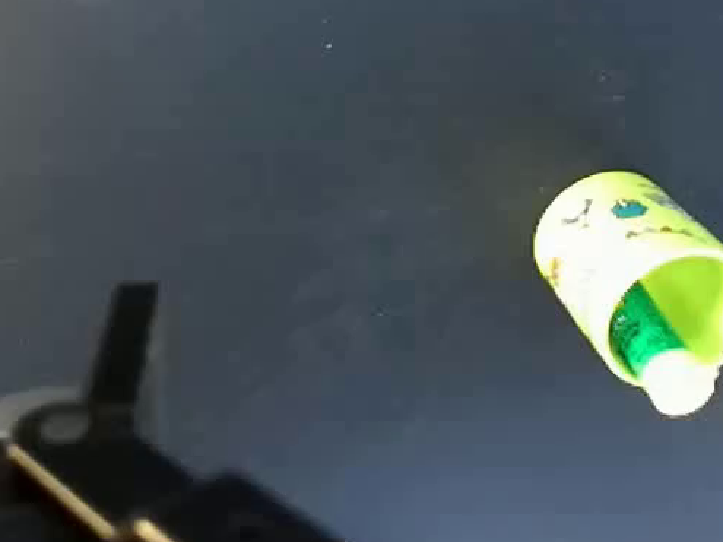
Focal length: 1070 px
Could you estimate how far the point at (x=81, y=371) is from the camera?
approx. 625 millimeters
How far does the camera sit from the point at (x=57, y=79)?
approx. 531 millimeters
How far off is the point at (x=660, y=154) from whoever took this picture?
approx. 644 millimeters
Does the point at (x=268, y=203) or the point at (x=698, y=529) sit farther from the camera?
the point at (x=698, y=529)
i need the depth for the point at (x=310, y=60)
approx. 561 millimeters
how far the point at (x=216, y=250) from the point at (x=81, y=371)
approx. 112 millimeters
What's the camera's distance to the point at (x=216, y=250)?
approx. 605 millimeters
